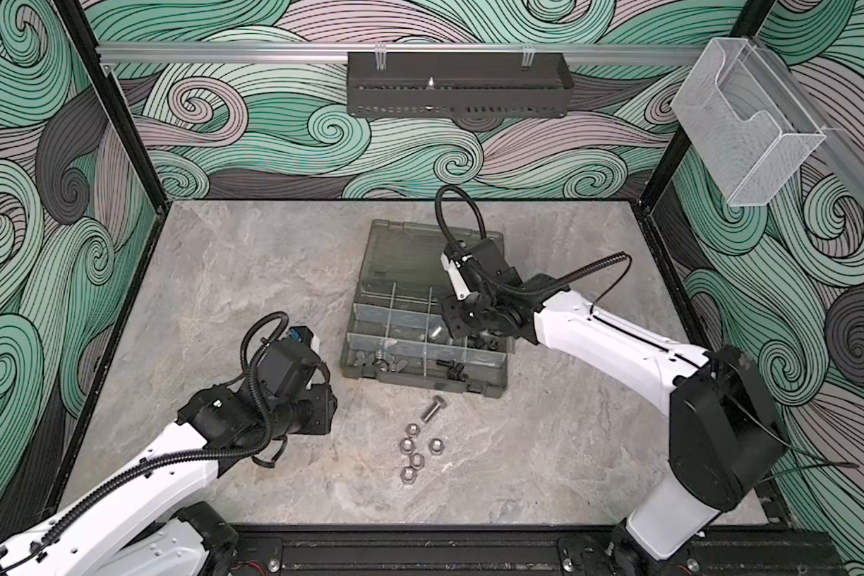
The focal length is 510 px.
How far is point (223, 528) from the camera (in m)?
0.668
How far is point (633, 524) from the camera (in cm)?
63.9
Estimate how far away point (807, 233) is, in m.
0.821
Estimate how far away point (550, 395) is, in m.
0.927
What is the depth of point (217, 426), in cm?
54.0
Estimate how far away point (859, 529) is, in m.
0.733
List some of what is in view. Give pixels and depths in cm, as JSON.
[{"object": "black hex bolt", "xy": [456, 370], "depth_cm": 93.9}, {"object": "silver wing nut", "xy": [385, 361], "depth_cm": 95.4}, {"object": "black base rail", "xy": [592, 555], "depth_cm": 75.1}, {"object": "pile of bolts and nuts", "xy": [409, 476], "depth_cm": 83.5}]
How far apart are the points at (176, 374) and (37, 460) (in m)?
0.242
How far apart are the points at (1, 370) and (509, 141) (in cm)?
103.3
